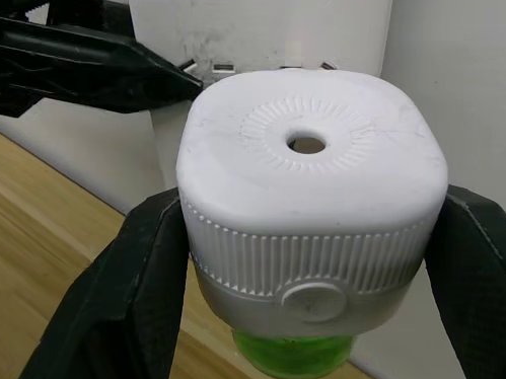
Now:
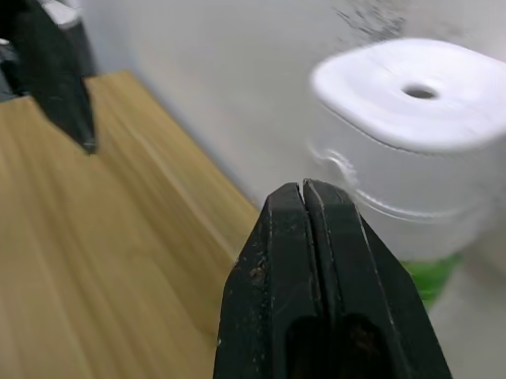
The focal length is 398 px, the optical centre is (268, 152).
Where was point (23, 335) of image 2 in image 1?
out of view
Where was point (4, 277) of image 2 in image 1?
out of view
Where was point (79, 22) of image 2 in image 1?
out of view
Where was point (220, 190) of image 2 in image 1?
[83, 203]
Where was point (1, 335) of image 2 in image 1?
out of view
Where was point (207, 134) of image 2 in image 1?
[56, 148]
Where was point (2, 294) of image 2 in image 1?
out of view
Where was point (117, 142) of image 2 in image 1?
out of view
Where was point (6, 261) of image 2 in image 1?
out of view
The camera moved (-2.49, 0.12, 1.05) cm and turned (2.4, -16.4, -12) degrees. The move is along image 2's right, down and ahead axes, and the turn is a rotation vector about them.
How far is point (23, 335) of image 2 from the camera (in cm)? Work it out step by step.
Same point in image 1: out of view, so can't triangulate
Estimated depth ≈ 29.7 cm
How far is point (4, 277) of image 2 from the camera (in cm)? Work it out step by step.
Same point in image 1: out of view, so can't triangulate
Estimated depth ≈ 33.5 cm
